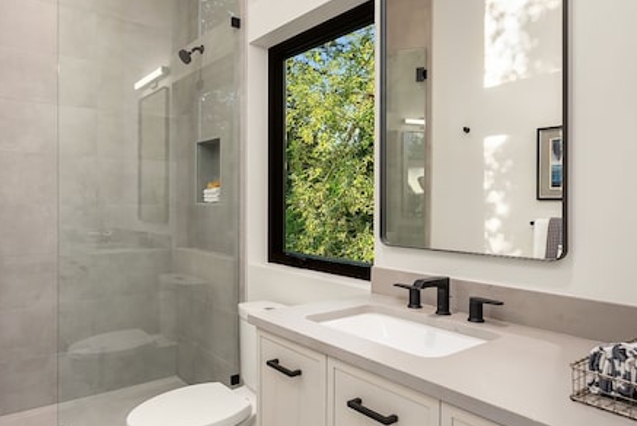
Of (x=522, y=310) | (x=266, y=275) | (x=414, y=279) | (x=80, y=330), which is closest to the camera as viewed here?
(x=522, y=310)

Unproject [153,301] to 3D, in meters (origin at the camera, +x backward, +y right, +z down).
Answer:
(-2.28, -0.82, 0.44)

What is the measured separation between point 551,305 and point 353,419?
607 millimetres

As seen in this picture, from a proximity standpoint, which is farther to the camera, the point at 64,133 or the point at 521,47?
the point at 64,133

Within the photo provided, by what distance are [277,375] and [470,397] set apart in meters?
0.63

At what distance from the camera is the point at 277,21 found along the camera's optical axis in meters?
2.33

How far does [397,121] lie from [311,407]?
1052mm

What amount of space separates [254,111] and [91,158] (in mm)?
890

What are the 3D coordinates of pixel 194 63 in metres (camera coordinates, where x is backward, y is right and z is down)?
(-2.41, -0.64, -0.77)

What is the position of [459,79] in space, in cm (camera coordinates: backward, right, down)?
(-158, 45, -42)

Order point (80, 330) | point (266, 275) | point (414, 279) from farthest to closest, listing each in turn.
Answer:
point (266, 275)
point (80, 330)
point (414, 279)

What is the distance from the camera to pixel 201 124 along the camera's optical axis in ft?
7.93

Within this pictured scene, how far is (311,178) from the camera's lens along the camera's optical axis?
2.43 metres

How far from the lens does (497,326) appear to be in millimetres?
1332

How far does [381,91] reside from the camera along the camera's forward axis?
1.81 metres

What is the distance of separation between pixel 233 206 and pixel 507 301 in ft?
5.12

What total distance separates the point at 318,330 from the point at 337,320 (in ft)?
0.81

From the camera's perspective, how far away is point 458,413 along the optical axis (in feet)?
2.87

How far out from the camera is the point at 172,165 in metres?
2.30

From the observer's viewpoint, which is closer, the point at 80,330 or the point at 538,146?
the point at 538,146

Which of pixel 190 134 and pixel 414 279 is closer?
pixel 414 279

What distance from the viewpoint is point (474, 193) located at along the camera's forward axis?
153cm

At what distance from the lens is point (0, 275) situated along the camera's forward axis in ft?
8.04
